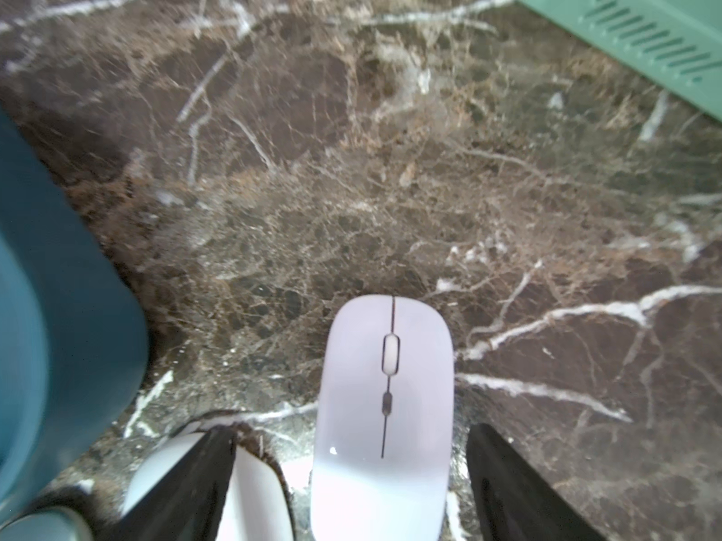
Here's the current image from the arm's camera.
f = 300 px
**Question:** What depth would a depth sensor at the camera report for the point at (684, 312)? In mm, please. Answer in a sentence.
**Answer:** Its depth is about 153 mm.

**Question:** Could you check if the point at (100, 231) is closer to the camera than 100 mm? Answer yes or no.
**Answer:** No.

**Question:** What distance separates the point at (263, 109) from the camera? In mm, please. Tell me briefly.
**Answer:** Around 162 mm.

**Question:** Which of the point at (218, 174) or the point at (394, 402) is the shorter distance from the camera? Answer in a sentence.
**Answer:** The point at (394, 402) is in front.

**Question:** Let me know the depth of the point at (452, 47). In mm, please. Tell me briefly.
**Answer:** Depth: 165 mm.

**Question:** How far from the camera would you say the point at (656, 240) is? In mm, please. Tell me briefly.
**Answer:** 156 mm, roughly.

